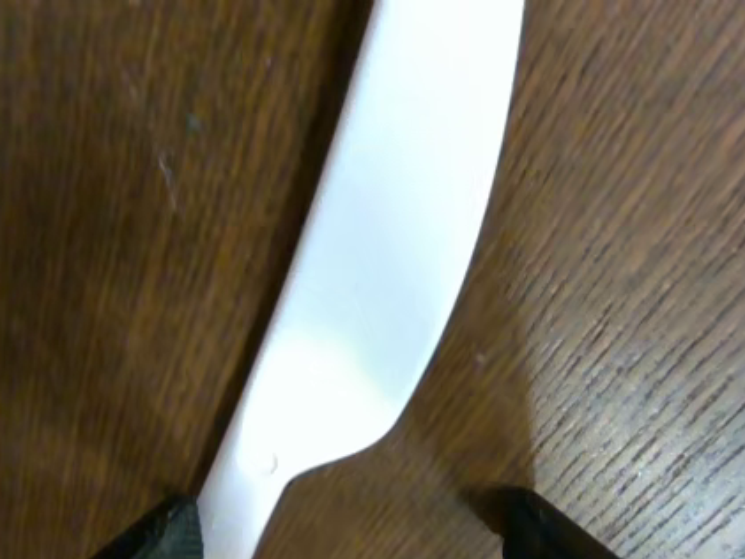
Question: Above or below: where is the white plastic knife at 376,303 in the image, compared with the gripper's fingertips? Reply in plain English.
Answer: The white plastic knife at 376,303 appears above the gripper's fingertips in the image.

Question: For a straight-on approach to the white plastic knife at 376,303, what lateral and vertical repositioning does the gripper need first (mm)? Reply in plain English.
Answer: 4 mm to the right and 39 mm up to line up with the white plastic knife at 376,303.

